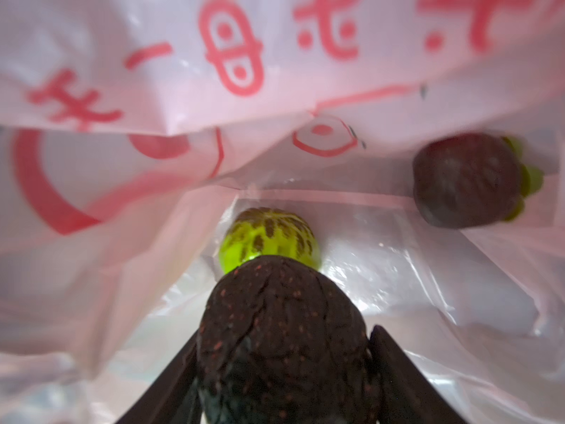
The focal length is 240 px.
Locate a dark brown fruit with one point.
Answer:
[281,322]

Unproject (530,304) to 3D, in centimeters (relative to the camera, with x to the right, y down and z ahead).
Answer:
(17.7, 6.2, 16.7)

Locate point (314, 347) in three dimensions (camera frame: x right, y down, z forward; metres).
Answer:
(0.009, 0.034, 0.065)

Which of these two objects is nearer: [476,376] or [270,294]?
[270,294]

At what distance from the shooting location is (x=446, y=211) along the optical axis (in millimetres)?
154

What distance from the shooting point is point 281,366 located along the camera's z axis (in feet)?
0.202

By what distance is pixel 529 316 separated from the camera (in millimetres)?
167

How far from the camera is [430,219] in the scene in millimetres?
168

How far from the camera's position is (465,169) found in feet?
0.455

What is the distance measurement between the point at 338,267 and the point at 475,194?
10.9cm

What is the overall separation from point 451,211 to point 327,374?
0.138 metres

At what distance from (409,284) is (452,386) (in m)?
0.075

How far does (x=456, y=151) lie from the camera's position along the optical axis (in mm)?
139

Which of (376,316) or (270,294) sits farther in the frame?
(376,316)

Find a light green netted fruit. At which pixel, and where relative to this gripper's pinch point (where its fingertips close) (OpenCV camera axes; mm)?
(268,239), offset (-10, -32, 61)

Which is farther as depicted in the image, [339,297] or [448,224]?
[448,224]

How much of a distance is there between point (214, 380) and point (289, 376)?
0.019m

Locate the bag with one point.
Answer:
[135, 257]

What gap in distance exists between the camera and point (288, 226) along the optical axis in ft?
0.554

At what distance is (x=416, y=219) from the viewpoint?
0.189 metres
